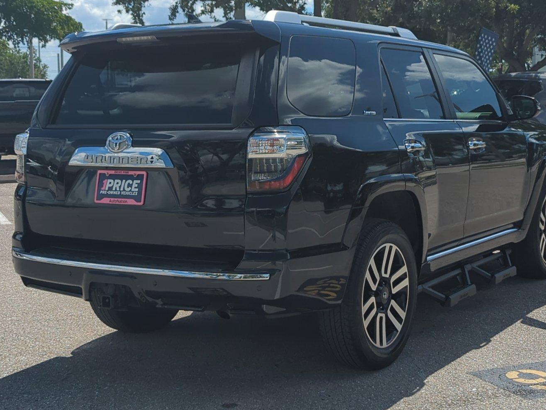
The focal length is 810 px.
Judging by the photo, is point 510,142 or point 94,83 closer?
point 94,83

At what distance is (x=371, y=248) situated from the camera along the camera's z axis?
13.8ft

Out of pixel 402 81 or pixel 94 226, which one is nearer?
pixel 94 226

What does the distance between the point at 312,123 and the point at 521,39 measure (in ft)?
111

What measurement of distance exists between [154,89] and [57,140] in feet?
2.03

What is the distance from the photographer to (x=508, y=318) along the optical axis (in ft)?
18.3

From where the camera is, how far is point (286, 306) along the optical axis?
383 cm

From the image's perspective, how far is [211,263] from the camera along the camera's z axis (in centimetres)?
385

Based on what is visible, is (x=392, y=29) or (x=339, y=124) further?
(x=392, y=29)

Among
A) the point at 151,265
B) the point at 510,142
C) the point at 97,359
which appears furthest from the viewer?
the point at 510,142

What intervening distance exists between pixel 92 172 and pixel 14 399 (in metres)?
1.20

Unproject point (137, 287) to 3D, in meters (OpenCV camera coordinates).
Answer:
(-0.65, 0.40, 3.89)

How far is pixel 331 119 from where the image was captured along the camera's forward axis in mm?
4102

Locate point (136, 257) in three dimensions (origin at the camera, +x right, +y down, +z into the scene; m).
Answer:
(-0.68, 0.26, 4.03)

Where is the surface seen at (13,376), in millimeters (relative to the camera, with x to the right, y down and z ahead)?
(-1411, 930, 4392)

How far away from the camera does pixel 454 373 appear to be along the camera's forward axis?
441 cm

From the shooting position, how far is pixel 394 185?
4.39m

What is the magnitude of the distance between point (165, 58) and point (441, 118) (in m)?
1.99

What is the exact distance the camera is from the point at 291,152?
3778 millimetres

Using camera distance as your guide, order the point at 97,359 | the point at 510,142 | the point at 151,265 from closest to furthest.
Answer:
the point at 151,265
the point at 97,359
the point at 510,142

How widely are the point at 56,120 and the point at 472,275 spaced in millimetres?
3311

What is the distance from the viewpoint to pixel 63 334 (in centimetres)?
518

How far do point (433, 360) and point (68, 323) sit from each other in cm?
244
